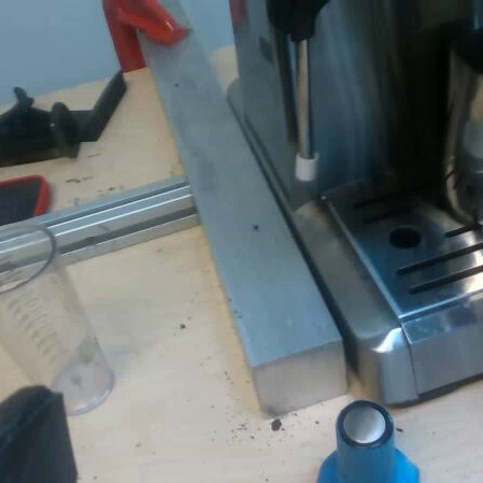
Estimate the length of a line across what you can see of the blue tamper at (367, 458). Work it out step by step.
Real span ≈ 4.1 cm
Edge pixels: (326, 458), (409, 458)
Span in the image = 409 - 326 = 83 px
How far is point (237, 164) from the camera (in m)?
0.47
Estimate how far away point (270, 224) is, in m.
0.42
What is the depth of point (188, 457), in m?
0.36
